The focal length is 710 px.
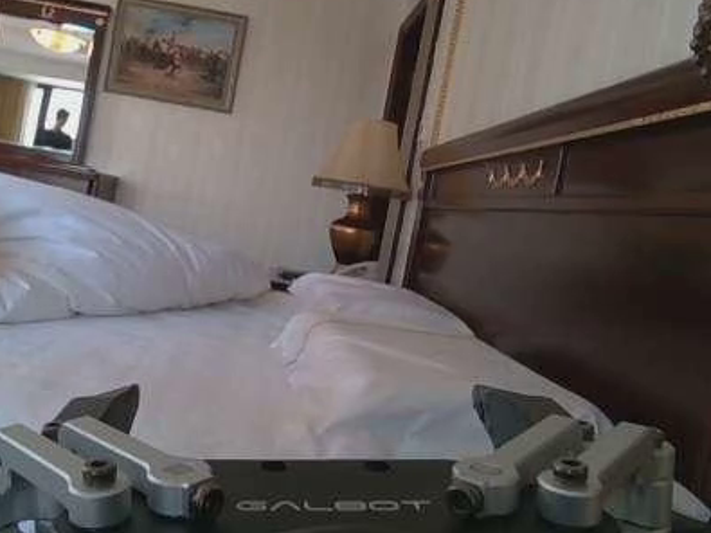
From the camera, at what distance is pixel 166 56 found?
4.22m

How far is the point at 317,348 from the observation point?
1.24m

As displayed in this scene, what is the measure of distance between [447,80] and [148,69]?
85.66 inches

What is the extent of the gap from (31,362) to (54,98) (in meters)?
3.58

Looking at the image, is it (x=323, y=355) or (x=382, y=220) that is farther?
(x=382, y=220)

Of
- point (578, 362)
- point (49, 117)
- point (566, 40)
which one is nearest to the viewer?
point (578, 362)

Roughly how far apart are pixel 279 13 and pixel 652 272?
3670mm

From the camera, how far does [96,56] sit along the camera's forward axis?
13.583ft

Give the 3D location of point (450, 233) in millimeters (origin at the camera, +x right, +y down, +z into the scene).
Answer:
(293, -107, 2270)

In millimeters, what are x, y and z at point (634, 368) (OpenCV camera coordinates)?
(418, 153, 1129)

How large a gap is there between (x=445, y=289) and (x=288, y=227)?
7.664 feet

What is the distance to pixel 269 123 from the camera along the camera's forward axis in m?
4.35

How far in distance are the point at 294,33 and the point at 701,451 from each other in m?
3.88

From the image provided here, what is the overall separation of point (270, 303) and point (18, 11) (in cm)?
304.7

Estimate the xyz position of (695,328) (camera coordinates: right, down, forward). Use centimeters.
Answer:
(44.8, 8.1, 99.4)

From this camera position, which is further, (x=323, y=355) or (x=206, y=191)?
(x=206, y=191)

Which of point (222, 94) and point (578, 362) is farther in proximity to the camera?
point (222, 94)

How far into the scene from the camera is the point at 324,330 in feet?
4.29

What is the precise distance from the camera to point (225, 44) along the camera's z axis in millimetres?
4263

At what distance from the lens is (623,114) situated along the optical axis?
1218 mm

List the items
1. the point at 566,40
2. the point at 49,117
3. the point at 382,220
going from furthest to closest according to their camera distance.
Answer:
the point at 49,117 > the point at 382,220 > the point at 566,40

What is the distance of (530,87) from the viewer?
6.236 feet

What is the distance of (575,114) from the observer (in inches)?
55.47
